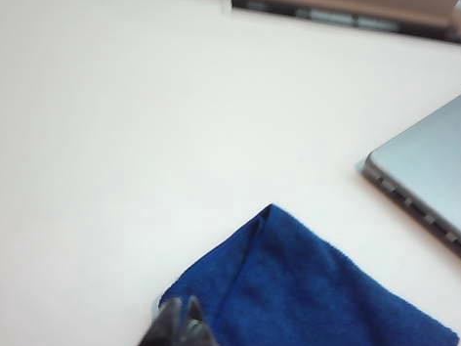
- Give the along-axis distance from the fingertip plane to the blue rag. [millimeters] Reply in plain English.
- Moving straight along its axis, the tool tip reaches the level of the blue rag after 140 mm.
- What's the sideways correction so the jaws line up with the blue rag? [millimeters] Reply in plain English.
- To be in line with the blue rag, the fingertips should slide 51 mm to the right.
